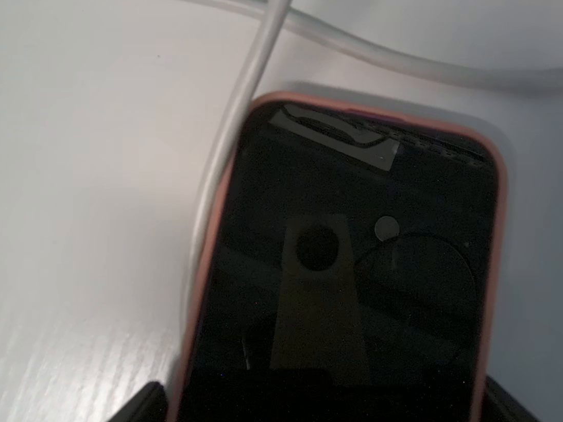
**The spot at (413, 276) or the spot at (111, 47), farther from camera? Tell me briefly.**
Looks like the spot at (111, 47).

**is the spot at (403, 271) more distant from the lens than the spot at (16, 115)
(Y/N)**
N.

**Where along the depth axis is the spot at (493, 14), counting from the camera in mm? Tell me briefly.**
Estimated at 101 millimetres.

